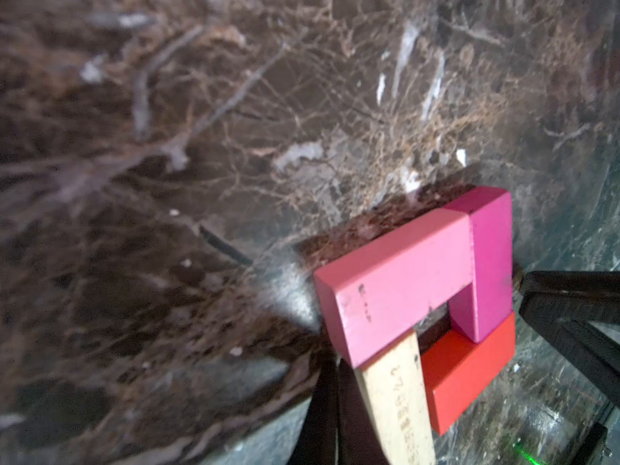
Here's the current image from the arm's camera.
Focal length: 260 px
Homework: given the wrist camera view, must the robot's hand move up or down to point directly at the tan stem at x=400, y=402?

down

